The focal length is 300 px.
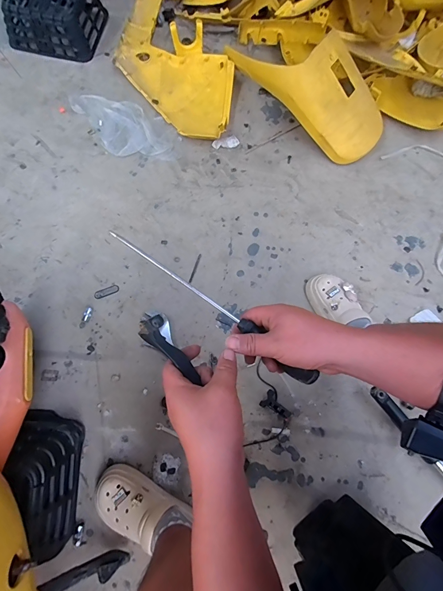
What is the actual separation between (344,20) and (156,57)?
2.371 feet

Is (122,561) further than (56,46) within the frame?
No

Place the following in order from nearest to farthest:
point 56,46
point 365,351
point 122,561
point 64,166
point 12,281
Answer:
1. point 365,351
2. point 122,561
3. point 12,281
4. point 64,166
5. point 56,46

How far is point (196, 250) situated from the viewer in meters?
0.90

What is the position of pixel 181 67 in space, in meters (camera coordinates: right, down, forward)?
(-0.142, -0.806, 1.059)

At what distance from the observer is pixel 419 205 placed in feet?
3.12

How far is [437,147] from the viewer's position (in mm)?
1014

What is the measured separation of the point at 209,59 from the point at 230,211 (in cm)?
57.3

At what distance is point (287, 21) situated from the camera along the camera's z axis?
972mm

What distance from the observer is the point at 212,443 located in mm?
264

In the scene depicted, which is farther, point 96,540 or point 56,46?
point 56,46

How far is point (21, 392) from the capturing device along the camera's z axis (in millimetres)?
557

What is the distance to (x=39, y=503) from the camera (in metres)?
0.57

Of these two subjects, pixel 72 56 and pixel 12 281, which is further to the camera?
pixel 72 56

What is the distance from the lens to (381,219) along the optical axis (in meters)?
0.94

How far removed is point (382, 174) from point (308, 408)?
2.568 ft

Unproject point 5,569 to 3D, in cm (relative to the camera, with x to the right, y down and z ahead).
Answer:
(-32.1, 40.8, 44.6)

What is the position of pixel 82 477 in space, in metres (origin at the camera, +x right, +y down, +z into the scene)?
(-0.339, 0.444, 0.729)

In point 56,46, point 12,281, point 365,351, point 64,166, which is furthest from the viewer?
point 56,46

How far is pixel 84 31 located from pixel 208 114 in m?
0.54

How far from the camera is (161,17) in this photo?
1139mm

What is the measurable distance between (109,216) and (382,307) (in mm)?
862

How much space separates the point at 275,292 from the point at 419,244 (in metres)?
0.47
